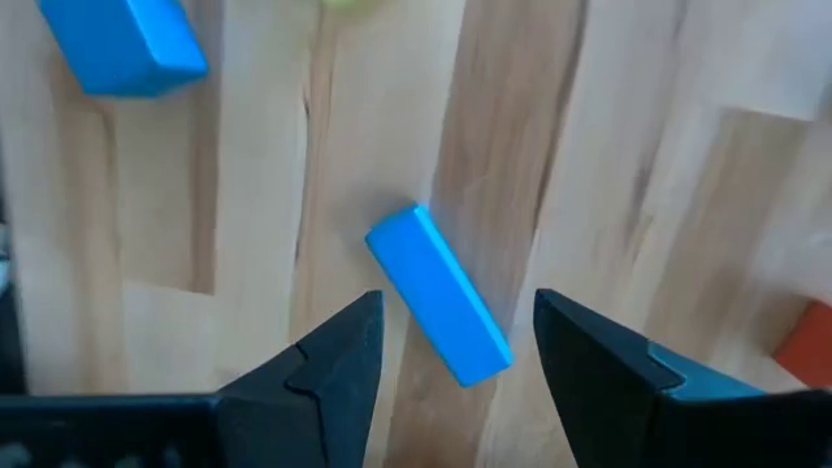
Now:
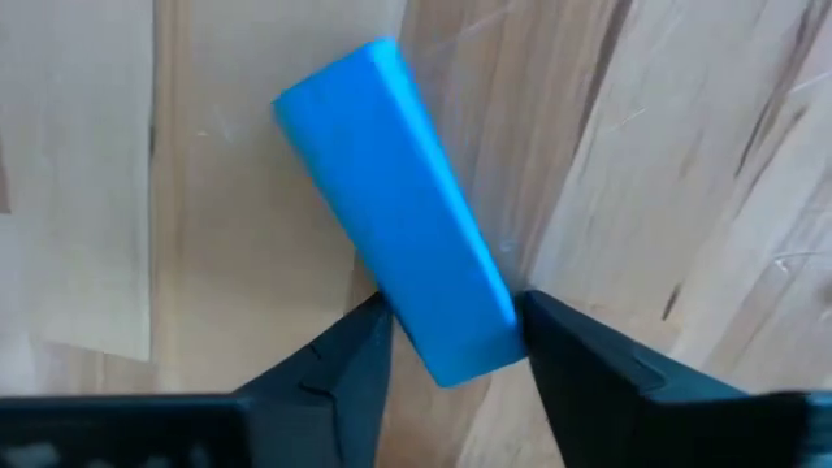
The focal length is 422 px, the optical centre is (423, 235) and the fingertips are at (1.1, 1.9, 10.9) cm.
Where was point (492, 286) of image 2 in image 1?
[488, 329]
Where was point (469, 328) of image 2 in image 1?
[479, 347]
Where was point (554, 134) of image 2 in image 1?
[518, 237]
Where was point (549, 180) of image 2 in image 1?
[518, 262]
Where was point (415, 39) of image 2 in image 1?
[439, 196]
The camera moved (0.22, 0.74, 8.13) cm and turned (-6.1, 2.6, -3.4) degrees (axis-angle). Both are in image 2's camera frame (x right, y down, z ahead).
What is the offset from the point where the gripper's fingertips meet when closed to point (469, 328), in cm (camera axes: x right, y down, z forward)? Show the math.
Same point in image 1: (479, 347)
Lens distortion: small
With the camera's turn undone = (479, 347) rotated by (6.1, -2.6, 3.4) degrees = (453, 302)
Parallax in y = 302 - 328 = -26 px
Pixels from centre = 302 - 235 = 67 px
Depth = (focal length × move down - pixels from centre × move ahead) / parallax = (422 × 0.74 - 67 × 8.13) / (-26) = (312.28 - 544.71) / (-26) = -232.43 / (-26) = 8.9 cm
Right of the camera = (x - centre x) × depth / focal length = (469 - 423) × 8.9 / 422 = 1.0 cm
Down from the camera = (y - centre y) × depth / focal length = (328 - 235) × 8.9 / 422 = 2.0 cm
Offset = (right, down, depth) - fingertips = (1.0, 2.0, 8.9) - (1.1, 1.9, 10.9) = (-0.1, 0.1, -2.0) cm
Between the fingers? yes
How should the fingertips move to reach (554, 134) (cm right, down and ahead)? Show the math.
Same point in image 1: (518, 237)
Lens distortion: small
With the camera's turn undone = (518, 237) rotated by (6.1, -2.6, 3.4) degrees = (499, 197)
Parallax in y = 197 - 134 = 63 px
Pixels from centre = 197 - 235 = -38 px
Depth = (focal length × move down - pixels from centre × move ahead) / parallax = (422 × 0.74 - (-38) × 8.13) / 63 = (312.28 - (-308.94)) / 63 = 621.22 / 63 = 9.9 cm
Right of the camera = (x - centre x) × depth / focal length = (554 - 423) × 9.9 / 422 = 3.1 cm
Down from the camera = (y - centre y) × depth / focal length = (134 - 235) × 9.9 / 422 = -2.4 cm
Offset = (right, down, depth) - fingertips = (3.1, -2.4, 9.9) - (1.1, 1.9, 10.9) = (2.0, -4.3, -1.0) cm
Between the fingers? no
